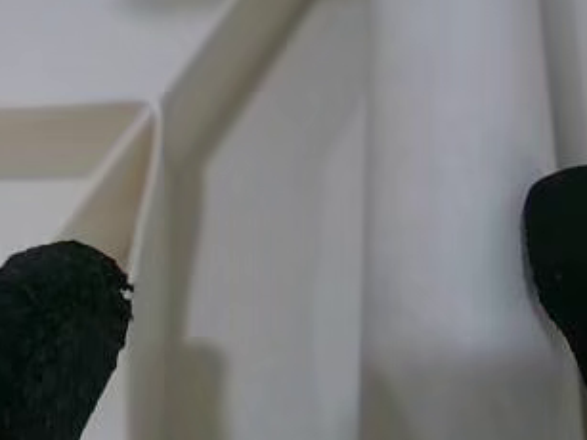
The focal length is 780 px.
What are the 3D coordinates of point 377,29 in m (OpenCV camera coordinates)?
(0.015, -0.033, 0.133)

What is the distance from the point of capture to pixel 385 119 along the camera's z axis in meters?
0.125

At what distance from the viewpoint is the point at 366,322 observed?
0.372 feet

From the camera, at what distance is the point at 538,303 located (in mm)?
102

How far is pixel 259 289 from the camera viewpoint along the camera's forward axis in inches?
6.54

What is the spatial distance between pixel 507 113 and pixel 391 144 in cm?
1.8

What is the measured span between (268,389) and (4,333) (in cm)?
9.0

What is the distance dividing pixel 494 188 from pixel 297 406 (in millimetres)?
69

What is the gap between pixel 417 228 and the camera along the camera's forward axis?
11.2cm

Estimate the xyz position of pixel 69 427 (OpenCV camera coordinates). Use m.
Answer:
(-0.024, 0.022, 0.083)

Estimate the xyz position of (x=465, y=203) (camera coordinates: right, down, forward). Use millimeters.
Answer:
(24, -2, 109)

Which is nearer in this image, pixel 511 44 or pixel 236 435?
pixel 511 44

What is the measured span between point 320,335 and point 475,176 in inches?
2.47

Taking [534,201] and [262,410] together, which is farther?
[262,410]

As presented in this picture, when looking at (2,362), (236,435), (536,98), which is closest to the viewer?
(2,362)

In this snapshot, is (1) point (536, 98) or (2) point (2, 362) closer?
(2) point (2, 362)

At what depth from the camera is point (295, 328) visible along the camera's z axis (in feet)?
0.535

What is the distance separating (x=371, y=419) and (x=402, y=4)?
0.068 m

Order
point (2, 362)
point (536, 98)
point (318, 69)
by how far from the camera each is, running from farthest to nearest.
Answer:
point (318, 69) → point (536, 98) → point (2, 362)

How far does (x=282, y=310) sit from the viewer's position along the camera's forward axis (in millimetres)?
164

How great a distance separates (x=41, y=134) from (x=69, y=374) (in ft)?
0.300

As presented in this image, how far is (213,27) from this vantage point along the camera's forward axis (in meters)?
0.169

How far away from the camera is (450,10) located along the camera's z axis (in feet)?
0.413
